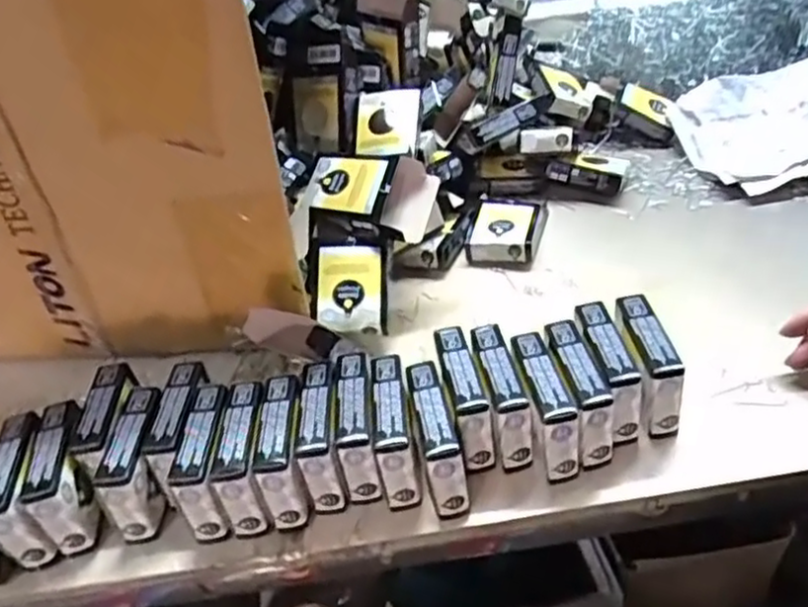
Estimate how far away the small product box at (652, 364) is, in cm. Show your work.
Opposite edges: (637, 294), (674, 434)
Real size ≈ 8.8 cm
Size in the image = sqrt((674 - 637)^2 + (434 - 294)^2) = 145 px
Focal length ≈ 720 px
Distance from the camera = focal length * real size / size in the image = 720 * 8.8 / 145 = 43.7 cm
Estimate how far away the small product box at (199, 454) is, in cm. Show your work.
Opposite edges: (202, 386), (205, 542)
Real size ≈ 9.1 cm
Size in the image = sqrt((205 - 202)^2 + (542 - 386)^2) = 156 px
Distance from the camera = focal length * real size / size in the image = 720 * 9.1 / 156 = 42.0 cm
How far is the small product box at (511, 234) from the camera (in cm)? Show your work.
Opposite edges: (468, 233), (543, 233)
Real size ≈ 6.3 cm
Size in the image = 543 - 468 = 75 px
Distance from the camera = focal length * real size / size in the image = 720 * 6.3 / 75 = 60.5 cm
